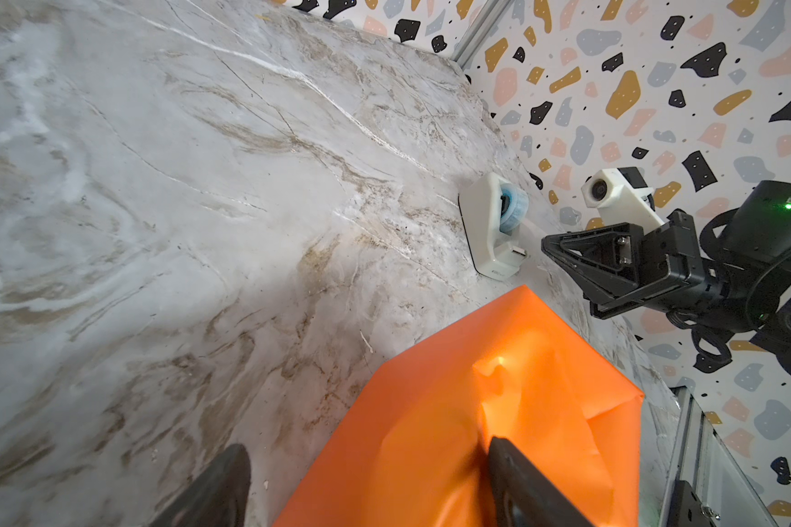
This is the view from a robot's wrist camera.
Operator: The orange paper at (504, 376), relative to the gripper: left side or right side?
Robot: Right for the orange paper at (504, 376).
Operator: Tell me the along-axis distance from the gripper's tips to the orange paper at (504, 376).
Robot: Close to 2.4 centimeters.
